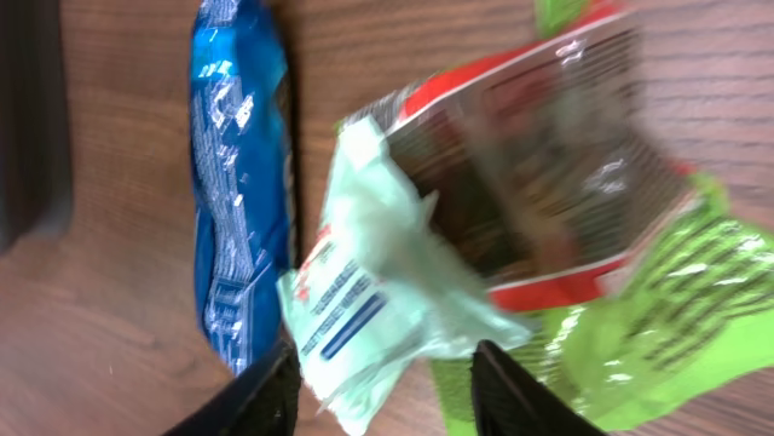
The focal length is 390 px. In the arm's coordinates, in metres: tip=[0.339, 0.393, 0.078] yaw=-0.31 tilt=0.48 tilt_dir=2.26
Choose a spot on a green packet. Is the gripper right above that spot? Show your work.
Green packet: at (705, 290)
Where the gripper would land: (462, 265)
Error right in the picture ≈ 0.084 m
Error up in the picture ≈ 0.005 m (as if seen from straight overhead; perspective puts the point's pixel below the landing spot)
Picture right, in the arm's axes = (cos(yaw), sin(yaw)) = (cos(-0.31), sin(-0.31)) = (0.952, -0.305)
Picture up, in the arm's axes = (-sin(yaw), cos(yaw)) = (0.305, 0.952)
Move = error right · picture right + error up · picture up = 0.084 · (0.952, -0.305) + 0.005 · (0.305, 0.952) = (0.081, -0.021) m
Goal = tip + move = (0.339, 0.393) + (0.081, -0.021) = (0.420, 0.372) m
Length of the move = √(0.081² + (-0.021)²) = 0.084 m
Lined up (within 0.02 m)? 0.084 ≥ 0.02, so no
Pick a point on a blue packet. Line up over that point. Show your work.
Blue packet: at (240, 139)
Where the gripper would land: (462, 265)
Error right in the picture ≈ -0.090 m
Error up in the picture ≈ 0.054 m
Picture right, in the arm's axes = (cos(yaw), sin(yaw)) = (cos(-0.31), sin(-0.31)) = (0.952, -0.305)
Picture up, in the arm's axes = (-sin(yaw), cos(yaw)) = (0.305, 0.952)
Move = error right · picture right + error up · picture up = -0.090 · (0.952, -0.305) + 0.054 · (0.305, 0.952) = (-0.069, 0.079) m
Goal = tip + move = (0.339, 0.393) + (-0.069, 0.079) = (0.270, 0.472) m
Length of the move = √((-0.069)² + 0.079²) = 0.105 m
Lined up to begin with (within 0.02 m)? 0.105 ≥ 0.02, so no
